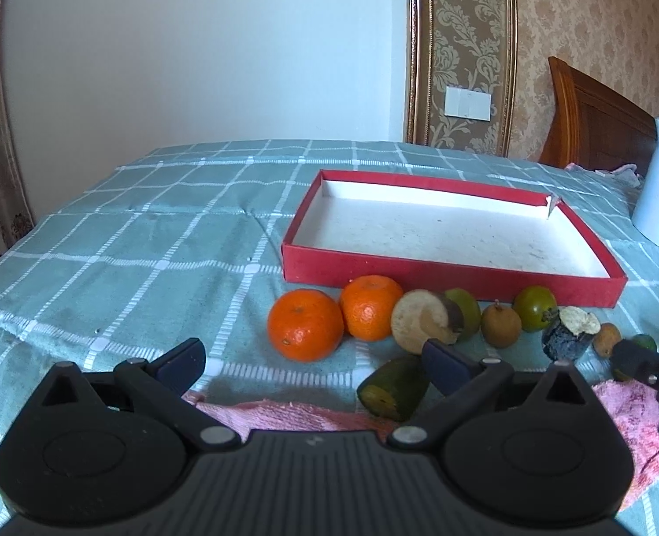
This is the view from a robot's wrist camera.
The brown longan at 501,325 is how far from the camera?
A. 109 millimetres
B. 63 millimetres
C. 36 millimetres
D. 189 millimetres
D. 189 millimetres

Please determine how far apart the empty red box at 446,272 and the brown longan at 501,325 are.
A. 176 millimetres
B. 55 millimetres
C. 98 millimetres
B. 55 millimetres

Need depth of the spot at 507,193 from the camera.
A. 684 millimetres
B. 364 millimetres
B. 364 millimetres

